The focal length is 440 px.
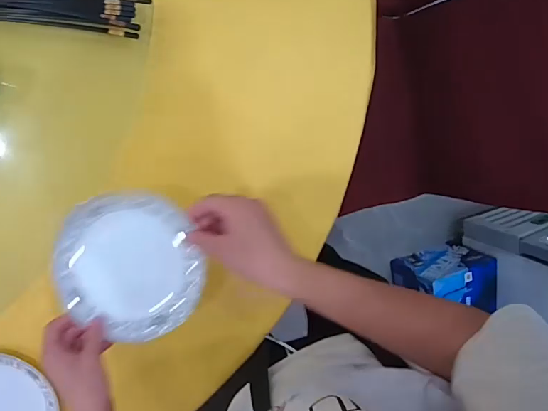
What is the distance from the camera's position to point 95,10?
18.53 inches

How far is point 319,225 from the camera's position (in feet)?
2.052

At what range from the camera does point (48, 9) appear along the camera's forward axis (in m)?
0.453

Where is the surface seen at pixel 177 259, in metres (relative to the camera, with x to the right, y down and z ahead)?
(-0.104, 0.058, 0.464)

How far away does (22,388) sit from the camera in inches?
20.71

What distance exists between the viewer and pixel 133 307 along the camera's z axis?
46.7 centimetres

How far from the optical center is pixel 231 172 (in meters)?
0.586

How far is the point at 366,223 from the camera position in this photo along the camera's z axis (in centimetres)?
155.7

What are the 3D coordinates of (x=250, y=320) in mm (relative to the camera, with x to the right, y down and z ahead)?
(-32, 165, 618)

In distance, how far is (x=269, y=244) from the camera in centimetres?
42.4

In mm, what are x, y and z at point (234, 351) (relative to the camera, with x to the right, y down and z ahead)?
(-56, 211, 609)

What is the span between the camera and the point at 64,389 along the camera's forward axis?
40.5 cm
